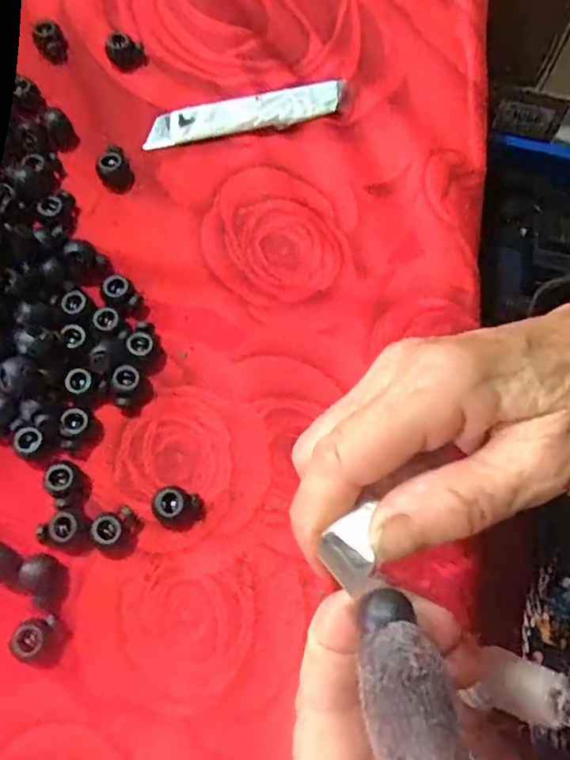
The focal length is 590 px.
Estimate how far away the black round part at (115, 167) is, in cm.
29.1
